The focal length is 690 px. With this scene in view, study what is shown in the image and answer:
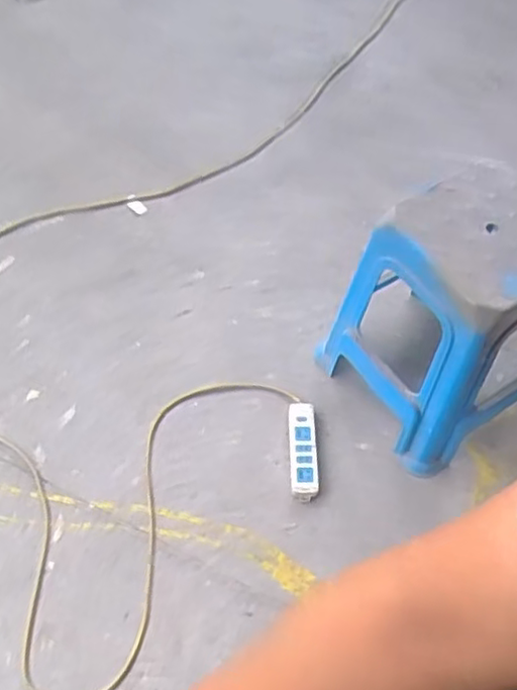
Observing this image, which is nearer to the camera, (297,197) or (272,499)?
(272,499)

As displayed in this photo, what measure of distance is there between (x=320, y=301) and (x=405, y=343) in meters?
0.221

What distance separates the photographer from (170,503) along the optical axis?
1.296m

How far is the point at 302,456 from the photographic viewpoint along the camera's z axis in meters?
1.341

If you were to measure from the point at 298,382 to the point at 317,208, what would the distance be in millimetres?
505

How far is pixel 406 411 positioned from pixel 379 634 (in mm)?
993

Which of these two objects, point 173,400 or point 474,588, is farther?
point 173,400

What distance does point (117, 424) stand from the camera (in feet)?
4.595

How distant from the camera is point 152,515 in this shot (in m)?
1.283

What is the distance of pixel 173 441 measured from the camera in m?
1.367

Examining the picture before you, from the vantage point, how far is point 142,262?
64.77 inches

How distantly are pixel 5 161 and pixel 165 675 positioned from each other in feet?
4.930

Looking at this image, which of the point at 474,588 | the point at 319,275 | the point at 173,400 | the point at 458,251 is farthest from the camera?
the point at 319,275

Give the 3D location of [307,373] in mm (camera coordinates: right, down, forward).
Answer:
(107, 62, 1501)

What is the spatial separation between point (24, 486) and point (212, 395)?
1.331ft

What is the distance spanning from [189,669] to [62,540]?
13.00 inches

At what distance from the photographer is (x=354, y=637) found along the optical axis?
1.040ft

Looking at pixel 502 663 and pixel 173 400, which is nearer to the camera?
pixel 502 663

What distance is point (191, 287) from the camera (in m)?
1.603

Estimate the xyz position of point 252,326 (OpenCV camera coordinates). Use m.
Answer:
(-0.012, -0.040, 1.562)

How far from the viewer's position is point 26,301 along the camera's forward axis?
5.166 feet

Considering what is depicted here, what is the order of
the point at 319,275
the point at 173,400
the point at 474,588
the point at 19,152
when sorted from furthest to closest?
the point at 19,152 > the point at 319,275 > the point at 173,400 > the point at 474,588

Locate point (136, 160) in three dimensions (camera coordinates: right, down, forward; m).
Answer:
(-0.360, -0.547, 2.113)
